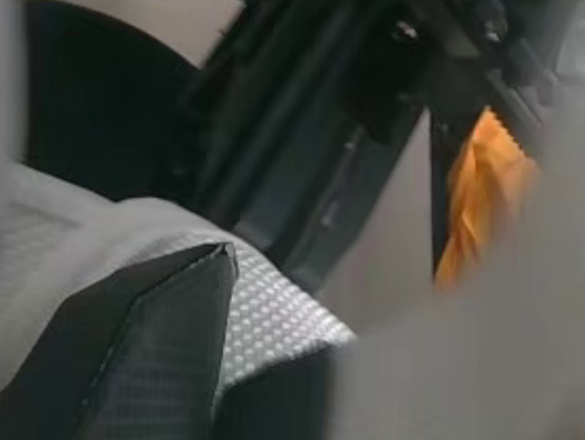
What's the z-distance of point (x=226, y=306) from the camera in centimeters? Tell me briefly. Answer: The distance from the camera to point (x=226, y=306) is 9.8 centimetres.
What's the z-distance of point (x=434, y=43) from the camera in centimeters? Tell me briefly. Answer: The distance from the camera to point (x=434, y=43) is 12.4 centimetres.
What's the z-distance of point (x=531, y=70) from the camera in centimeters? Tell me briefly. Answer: The distance from the camera to point (x=531, y=70) is 12.4 centimetres.
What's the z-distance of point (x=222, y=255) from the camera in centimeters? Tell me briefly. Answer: The distance from the camera to point (x=222, y=255) is 9.6 centimetres.
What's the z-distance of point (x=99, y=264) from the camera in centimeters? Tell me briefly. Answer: The distance from the camera to point (x=99, y=264) is 10.1 centimetres.
